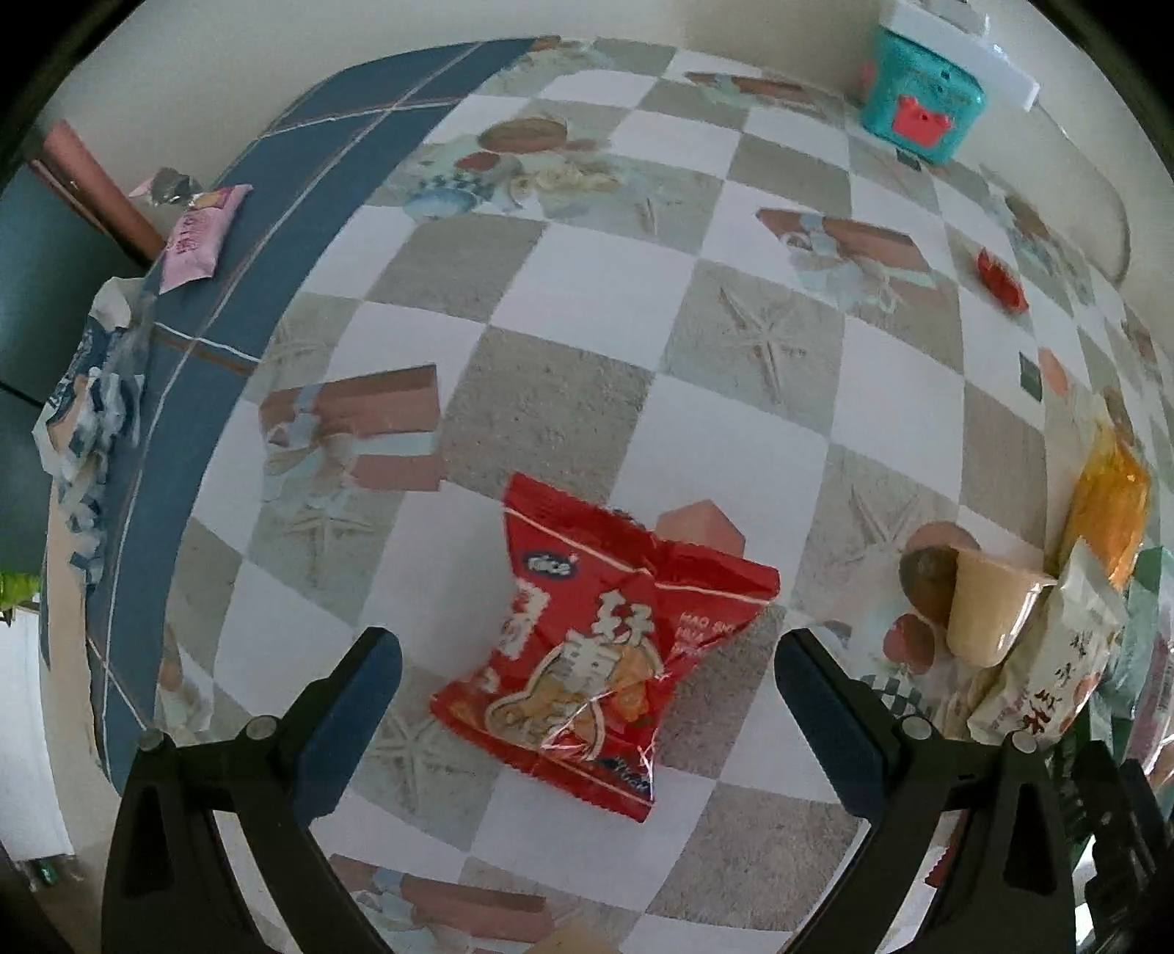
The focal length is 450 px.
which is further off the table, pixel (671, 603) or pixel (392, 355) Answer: pixel (671, 603)
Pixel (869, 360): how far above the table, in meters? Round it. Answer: 0.00
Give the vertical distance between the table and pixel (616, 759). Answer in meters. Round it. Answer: 0.02
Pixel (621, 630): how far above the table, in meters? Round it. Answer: 0.03
